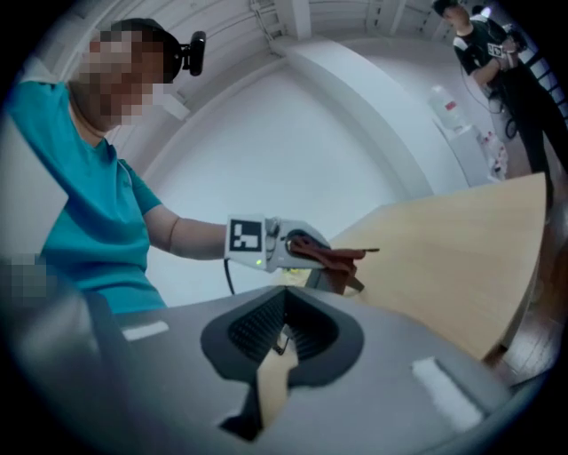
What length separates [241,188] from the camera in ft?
3.436

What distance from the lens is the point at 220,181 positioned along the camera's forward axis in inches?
42.27

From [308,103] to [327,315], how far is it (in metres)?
1.450

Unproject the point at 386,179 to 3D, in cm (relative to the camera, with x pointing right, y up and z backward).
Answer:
(80.6, 35.5, -88.1)

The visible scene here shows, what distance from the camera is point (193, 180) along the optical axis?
3.671ft

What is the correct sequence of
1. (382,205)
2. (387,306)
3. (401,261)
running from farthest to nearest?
(382,205) > (401,261) > (387,306)

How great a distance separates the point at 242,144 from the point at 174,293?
1758 millimetres

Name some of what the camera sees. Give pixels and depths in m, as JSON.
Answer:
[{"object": "phone", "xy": [355, 283], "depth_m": 0.272}, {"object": "cloth", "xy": [335, 257], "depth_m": 0.247}]

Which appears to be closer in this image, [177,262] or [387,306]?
[387,306]

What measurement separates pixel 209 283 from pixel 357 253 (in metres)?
1.315

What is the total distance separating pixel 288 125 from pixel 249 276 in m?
1.312

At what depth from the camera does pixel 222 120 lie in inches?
42.03

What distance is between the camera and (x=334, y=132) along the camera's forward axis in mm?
931

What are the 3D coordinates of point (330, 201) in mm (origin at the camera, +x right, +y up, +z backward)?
(341, 168, -953)

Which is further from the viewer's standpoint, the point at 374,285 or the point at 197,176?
the point at 197,176

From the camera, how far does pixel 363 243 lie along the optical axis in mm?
532

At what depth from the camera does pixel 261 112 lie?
101.3 centimetres

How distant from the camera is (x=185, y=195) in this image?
1.136 meters
